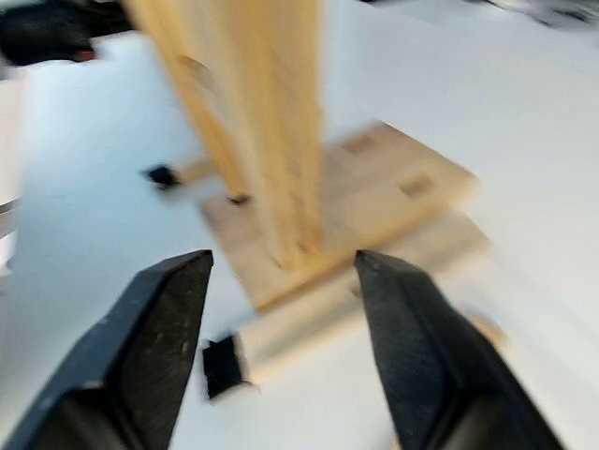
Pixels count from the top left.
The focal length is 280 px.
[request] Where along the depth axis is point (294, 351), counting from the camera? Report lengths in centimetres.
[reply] 18.9cm
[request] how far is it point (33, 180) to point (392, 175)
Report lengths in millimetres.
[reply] 437mm
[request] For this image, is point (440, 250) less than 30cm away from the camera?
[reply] Yes
